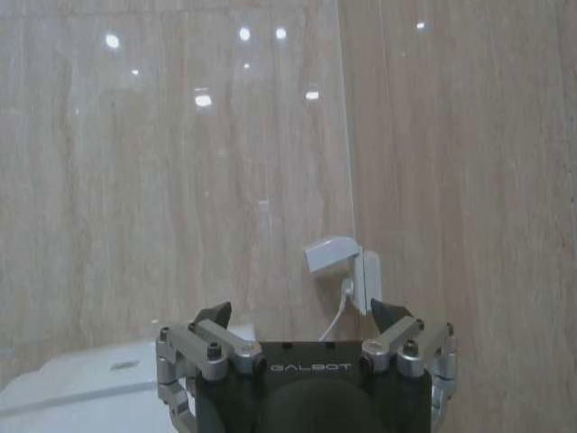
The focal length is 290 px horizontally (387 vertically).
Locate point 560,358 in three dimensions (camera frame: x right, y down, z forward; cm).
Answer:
(21.4, 8.4, 22.8)

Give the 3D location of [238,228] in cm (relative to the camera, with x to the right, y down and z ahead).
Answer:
(-13.4, 1.9, 73.1)

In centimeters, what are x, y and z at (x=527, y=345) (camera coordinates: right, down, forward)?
(21.2, 8.6, 25.7)

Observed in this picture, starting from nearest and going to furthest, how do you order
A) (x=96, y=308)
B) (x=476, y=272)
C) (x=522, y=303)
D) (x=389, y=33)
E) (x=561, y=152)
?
(x=561, y=152) → (x=522, y=303) → (x=476, y=272) → (x=389, y=33) → (x=96, y=308)

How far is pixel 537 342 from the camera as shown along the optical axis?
0.811 feet

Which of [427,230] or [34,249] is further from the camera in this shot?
[34,249]

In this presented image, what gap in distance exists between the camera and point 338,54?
0.801 m

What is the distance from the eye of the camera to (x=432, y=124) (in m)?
0.390

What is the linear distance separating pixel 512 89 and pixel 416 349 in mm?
234

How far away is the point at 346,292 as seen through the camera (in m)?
0.635

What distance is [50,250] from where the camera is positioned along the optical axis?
69.3 centimetres

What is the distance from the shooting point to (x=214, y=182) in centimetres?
73.6

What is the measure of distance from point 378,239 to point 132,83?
2.230 feet

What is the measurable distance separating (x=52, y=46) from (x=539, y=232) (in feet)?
3.392

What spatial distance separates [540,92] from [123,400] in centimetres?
54.3

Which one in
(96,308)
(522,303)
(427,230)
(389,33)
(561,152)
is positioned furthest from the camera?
(96,308)

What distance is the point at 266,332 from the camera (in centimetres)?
71.7

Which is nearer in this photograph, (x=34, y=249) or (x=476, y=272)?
(x=476, y=272)

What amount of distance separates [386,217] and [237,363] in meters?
0.484

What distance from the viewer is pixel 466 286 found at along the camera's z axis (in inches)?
13.20

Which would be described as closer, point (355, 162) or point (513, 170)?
point (513, 170)

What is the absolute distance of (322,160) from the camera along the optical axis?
0.770 m

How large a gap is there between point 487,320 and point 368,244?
14.17 inches
